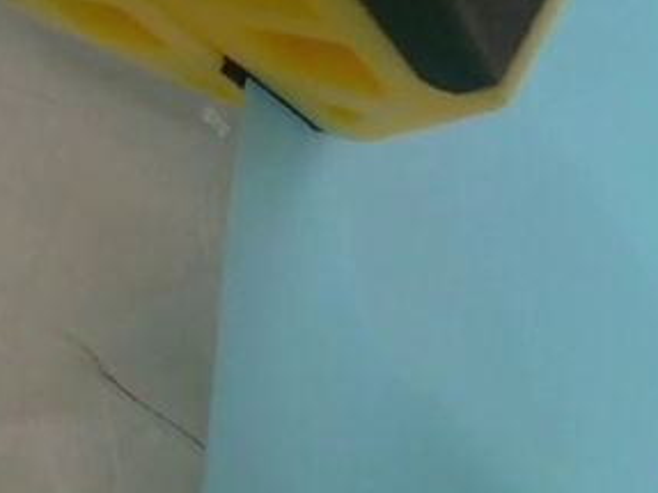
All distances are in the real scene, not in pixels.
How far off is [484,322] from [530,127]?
34mm

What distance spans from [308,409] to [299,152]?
3.5 cm

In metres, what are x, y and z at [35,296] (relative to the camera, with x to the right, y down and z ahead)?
(-0.036, 0.006, 0.107)

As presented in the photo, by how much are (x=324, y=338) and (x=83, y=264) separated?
0.107 ft

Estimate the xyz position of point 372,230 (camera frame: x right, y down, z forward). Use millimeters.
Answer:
(6, -2, 127)

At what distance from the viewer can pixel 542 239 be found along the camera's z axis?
0.458 ft

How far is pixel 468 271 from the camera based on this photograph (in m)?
0.13

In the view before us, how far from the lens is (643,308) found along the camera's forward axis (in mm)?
145

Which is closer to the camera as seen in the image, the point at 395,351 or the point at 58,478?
the point at 58,478

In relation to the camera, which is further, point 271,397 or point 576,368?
point 576,368

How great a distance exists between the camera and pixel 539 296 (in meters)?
0.14

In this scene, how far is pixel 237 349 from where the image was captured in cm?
11.4

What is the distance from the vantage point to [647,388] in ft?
0.46

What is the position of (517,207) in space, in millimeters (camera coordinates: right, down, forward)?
(28, -6, 140)

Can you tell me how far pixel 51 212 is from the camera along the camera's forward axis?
11.1 centimetres

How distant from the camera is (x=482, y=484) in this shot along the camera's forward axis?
123 millimetres

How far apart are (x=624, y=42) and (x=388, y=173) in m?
0.06

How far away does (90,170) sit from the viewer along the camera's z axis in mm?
115

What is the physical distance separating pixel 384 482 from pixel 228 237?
0.04 metres
